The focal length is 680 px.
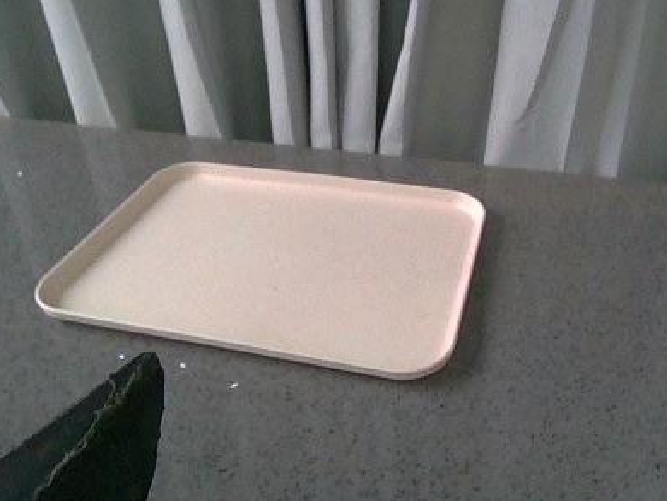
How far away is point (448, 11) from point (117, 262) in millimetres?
353

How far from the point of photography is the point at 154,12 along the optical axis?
699mm

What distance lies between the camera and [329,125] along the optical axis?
27.09 inches

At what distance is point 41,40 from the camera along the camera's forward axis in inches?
30.15

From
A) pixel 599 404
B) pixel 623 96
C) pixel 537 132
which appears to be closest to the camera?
pixel 599 404

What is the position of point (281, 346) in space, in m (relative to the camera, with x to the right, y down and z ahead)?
(-0.034, 0.063, 0.458)

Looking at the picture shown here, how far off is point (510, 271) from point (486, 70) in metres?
0.214

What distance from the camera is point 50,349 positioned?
474 mm

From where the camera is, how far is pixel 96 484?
0.083 m

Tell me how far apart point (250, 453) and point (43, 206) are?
1.189 feet

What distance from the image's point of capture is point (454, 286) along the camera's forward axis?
0.502 metres

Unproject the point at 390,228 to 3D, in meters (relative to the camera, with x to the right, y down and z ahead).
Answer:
(0.049, -0.019, 0.570)

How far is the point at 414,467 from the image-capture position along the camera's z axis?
0.375m

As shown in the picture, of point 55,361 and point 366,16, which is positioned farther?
point 366,16

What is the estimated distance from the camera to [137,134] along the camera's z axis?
2.488 feet

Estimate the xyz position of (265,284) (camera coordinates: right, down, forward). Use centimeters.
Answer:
(-4.9, 2.5, 51.7)

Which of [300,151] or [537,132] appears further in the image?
[300,151]

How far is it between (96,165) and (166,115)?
11.3 cm

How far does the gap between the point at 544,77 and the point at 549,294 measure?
0.204m

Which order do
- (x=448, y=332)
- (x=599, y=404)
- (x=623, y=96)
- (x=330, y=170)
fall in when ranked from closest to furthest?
(x=599, y=404)
(x=448, y=332)
(x=623, y=96)
(x=330, y=170)

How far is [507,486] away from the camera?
0.360 meters

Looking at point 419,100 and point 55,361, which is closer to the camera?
point 55,361

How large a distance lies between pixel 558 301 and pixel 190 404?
0.261 metres
